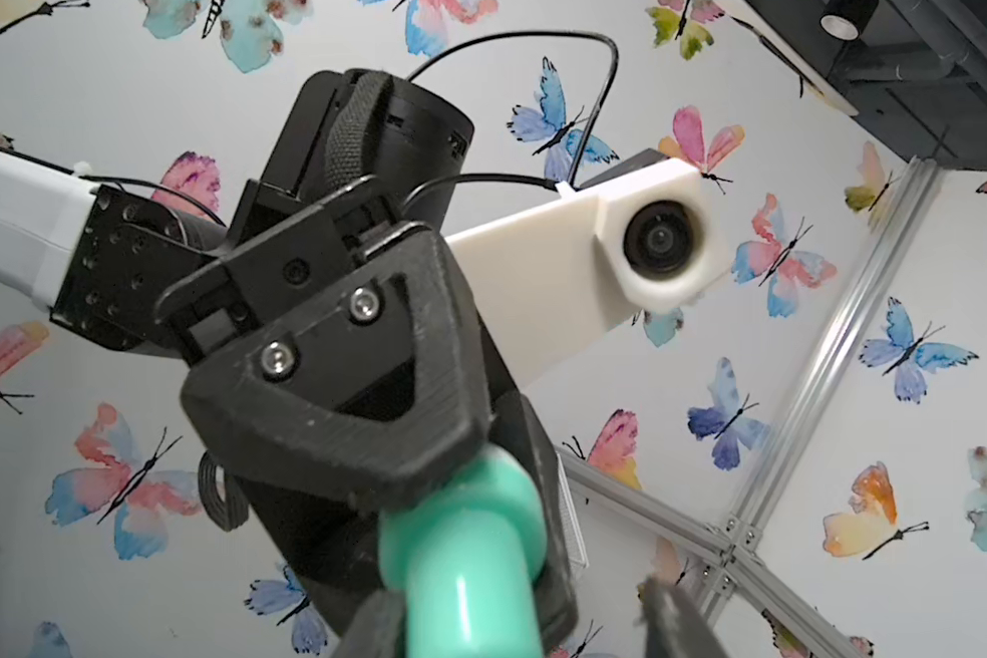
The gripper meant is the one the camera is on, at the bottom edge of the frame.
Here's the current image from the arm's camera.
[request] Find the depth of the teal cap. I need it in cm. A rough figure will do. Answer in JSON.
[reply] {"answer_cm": 8}
